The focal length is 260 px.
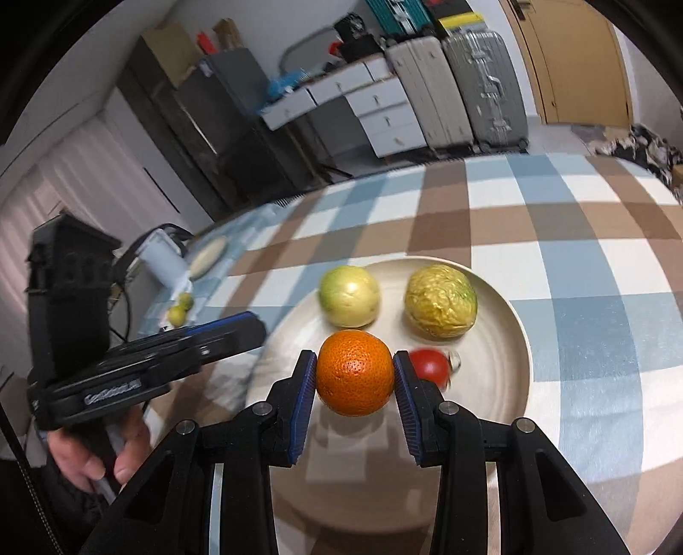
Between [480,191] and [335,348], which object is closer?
[335,348]

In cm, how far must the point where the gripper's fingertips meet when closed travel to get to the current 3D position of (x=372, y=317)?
7.4

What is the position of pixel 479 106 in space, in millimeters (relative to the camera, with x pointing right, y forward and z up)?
(698, 1045, 1050)

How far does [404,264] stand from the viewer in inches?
8.39

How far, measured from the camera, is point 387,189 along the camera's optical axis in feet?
1.219

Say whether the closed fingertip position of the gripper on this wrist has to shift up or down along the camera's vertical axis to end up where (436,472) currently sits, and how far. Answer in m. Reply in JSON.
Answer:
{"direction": "down", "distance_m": 0.063}

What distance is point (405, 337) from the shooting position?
19.0 centimetres

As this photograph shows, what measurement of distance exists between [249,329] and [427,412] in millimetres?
116

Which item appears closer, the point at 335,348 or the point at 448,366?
the point at 335,348

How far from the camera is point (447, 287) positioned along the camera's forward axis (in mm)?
149

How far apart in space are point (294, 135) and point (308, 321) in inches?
79.41

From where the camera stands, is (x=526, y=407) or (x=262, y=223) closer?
(x=526, y=407)

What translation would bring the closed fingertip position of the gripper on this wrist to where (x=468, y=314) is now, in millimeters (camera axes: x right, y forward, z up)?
(67, 16, 25)

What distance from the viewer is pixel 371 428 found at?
0.155m

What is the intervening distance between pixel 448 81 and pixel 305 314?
59.86 inches

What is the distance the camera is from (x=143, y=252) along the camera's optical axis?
796mm

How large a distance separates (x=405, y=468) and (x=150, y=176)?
368.2 cm

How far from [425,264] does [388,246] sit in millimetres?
82

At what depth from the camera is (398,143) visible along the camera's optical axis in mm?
1447

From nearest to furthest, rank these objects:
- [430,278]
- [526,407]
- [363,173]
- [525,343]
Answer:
[526,407]
[525,343]
[430,278]
[363,173]

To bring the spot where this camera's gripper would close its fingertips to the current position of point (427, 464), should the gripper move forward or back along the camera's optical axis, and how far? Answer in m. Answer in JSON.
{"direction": "back", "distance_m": 0.067}

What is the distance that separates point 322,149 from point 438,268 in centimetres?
225.1

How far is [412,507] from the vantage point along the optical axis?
10.9 cm

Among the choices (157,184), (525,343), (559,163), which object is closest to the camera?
(525,343)

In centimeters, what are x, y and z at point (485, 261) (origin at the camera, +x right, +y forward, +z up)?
(11.5, 20.7, 3.0)

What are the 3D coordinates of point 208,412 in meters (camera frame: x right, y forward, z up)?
(-0.156, 0.231, -0.126)

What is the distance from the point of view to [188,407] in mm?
250
